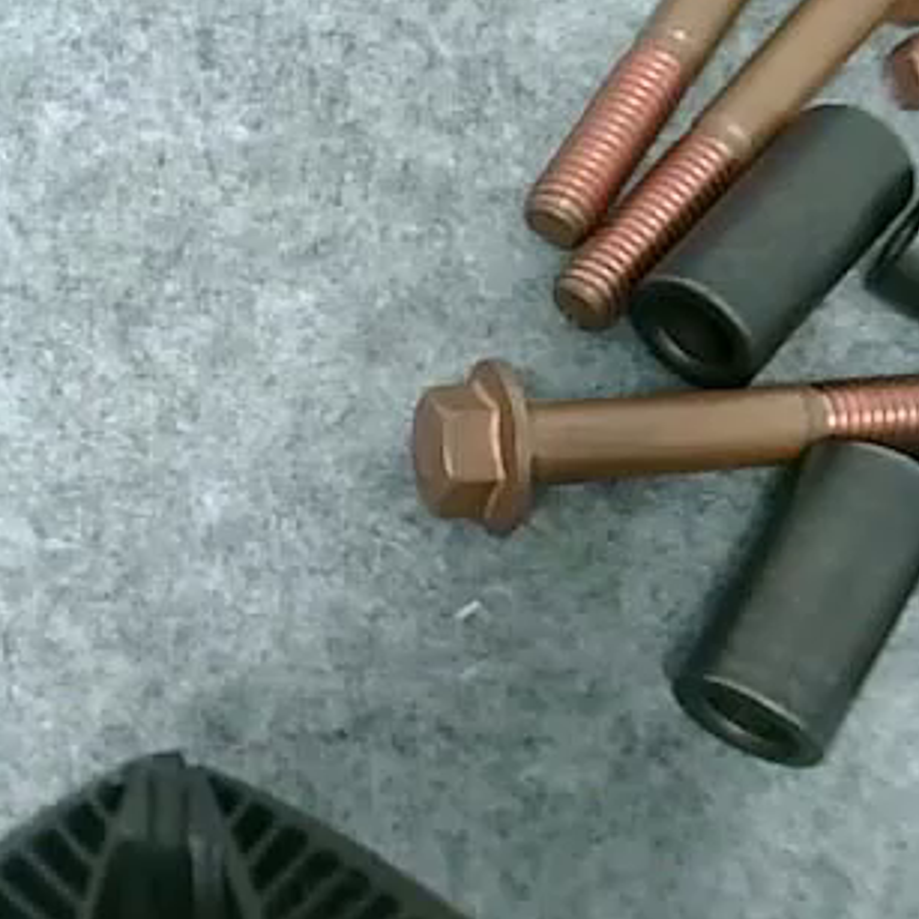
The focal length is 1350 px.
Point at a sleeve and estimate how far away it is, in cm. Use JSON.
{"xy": [812, 600], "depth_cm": 14.7}
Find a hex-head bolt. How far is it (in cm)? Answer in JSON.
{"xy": [707, 426], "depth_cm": 15.8}
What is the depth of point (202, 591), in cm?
16.2
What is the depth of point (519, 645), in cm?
16.1
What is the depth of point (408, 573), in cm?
16.3
